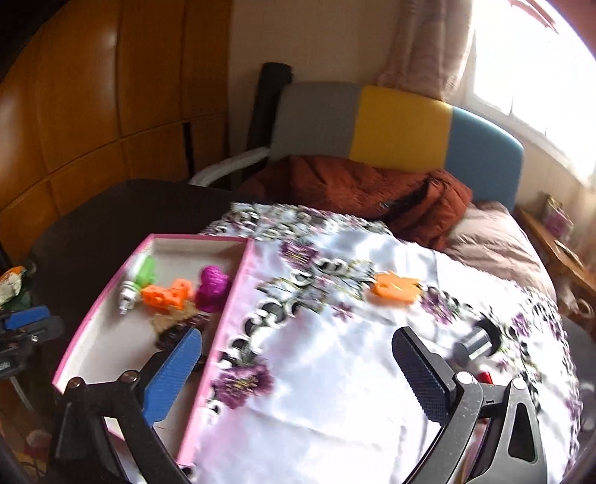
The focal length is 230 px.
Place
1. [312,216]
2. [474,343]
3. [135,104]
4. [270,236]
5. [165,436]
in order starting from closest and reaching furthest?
[165,436] → [474,343] → [270,236] → [312,216] → [135,104]

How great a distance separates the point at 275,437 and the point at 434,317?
25.0cm

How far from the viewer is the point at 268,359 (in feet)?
0.728

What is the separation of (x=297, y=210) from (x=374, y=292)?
215mm

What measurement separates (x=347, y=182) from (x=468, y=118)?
1.978 feet

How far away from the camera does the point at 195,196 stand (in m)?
0.521

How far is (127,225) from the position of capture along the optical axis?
0.418 meters

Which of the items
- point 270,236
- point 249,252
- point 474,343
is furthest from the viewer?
point 270,236

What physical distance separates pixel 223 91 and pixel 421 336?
155.4 centimetres

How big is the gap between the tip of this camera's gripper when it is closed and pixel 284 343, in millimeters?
123

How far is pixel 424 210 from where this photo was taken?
21.60 inches

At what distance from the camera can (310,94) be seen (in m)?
0.803

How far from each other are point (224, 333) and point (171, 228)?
290 millimetres

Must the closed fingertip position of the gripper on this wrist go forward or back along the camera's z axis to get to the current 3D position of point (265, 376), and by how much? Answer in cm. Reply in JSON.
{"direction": "forward", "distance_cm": 7.6}

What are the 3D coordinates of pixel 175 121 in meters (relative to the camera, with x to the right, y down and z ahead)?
(-0.624, -0.716, 0.897)

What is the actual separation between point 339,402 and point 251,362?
97mm

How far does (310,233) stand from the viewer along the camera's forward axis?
39.9cm

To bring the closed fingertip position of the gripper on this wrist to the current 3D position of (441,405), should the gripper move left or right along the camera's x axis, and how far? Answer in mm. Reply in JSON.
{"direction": "right", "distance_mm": 49}

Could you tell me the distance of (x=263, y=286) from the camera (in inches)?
11.68

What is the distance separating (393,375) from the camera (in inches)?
8.22

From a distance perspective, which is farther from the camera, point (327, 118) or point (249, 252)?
point (327, 118)

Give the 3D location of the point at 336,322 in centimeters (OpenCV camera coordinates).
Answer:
(4.7, 7.2, 25.8)

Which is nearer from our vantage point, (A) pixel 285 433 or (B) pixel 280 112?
(A) pixel 285 433

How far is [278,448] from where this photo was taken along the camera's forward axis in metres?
0.148

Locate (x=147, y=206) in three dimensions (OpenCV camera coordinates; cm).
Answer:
(-37.9, -13.7, 48.2)

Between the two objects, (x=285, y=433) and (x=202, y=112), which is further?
(x=202, y=112)

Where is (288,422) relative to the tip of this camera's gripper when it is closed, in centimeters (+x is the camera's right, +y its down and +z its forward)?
(-0.8, 10.8, 3.9)
